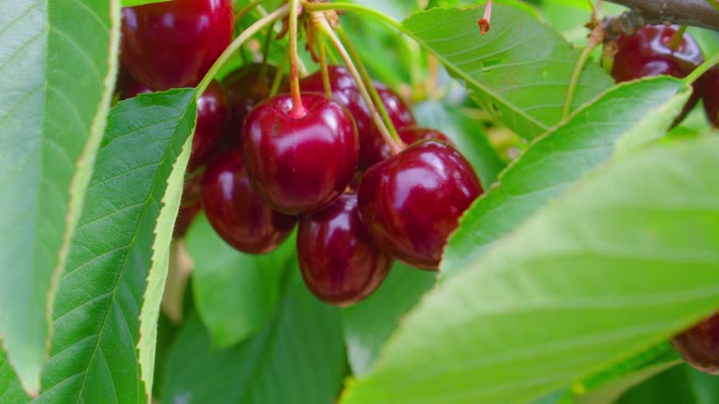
What distance is the green leaf seen at (564, 161) from the camera at? I need it in cm. Answer in JSON. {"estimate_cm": 19.6}
Need the camera-distance difference: the dark red cherry seen at (418, 201) minus point (25, 240). I need it in cm. Answer in JSON. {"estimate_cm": 4.0}
How far would I have to move to get from the cherry stem seen at (359, 80) to the dark red cherry seen at (418, 201) in a straight line? I need it in cm. Answer in JSON. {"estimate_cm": 3.6}
What's the camera's distance to point (301, 114)? I need it in cm. Answer in JSON. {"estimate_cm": 21.6}
